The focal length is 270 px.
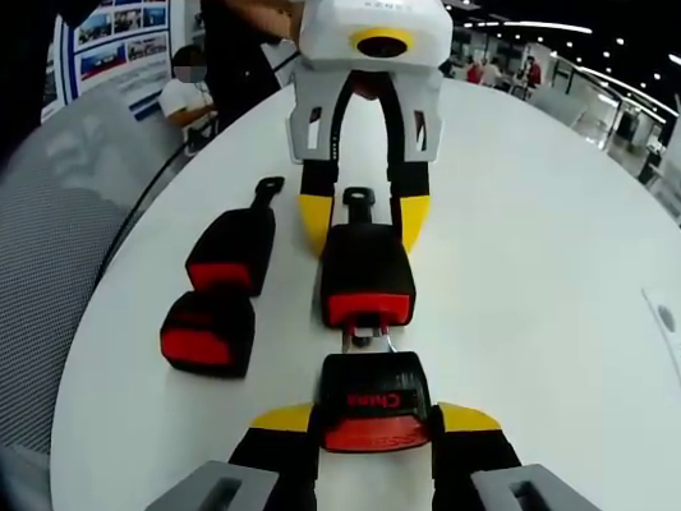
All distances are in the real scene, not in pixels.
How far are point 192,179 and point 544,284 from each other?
1.320 ft

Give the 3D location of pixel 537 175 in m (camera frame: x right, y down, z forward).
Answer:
(0.293, -0.128, 0.318)

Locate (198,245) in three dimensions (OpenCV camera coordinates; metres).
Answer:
(-0.095, -0.008, 0.164)

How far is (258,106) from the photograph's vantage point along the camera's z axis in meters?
0.565

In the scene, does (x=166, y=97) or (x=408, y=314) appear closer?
(x=408, y=314)

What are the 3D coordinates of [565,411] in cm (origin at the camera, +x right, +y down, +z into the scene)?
(13.8, 9.6, 10.3)

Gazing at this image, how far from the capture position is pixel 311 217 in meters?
0.179

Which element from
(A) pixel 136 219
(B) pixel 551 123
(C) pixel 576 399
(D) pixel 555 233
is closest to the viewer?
(C) pixel 576 399

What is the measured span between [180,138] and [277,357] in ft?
5.812

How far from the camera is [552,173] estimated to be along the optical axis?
335mm

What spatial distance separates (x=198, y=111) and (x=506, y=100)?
5.244 ft

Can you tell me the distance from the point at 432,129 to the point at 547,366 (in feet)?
0.581

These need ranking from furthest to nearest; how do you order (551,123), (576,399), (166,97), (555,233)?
(166,97)
(551,123)
(555,233)
(576,399)

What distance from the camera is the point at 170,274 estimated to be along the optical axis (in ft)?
0.629

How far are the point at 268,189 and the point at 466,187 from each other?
0.697 feet

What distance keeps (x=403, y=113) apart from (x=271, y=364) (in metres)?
0.175

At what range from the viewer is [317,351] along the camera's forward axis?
5.76 inches

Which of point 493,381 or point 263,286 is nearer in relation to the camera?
point 493,381

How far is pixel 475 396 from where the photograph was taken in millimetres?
121

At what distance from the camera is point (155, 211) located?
261mm

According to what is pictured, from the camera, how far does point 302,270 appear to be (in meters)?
0.190

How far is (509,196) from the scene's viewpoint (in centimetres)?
26.7

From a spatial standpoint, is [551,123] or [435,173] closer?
[435,173]
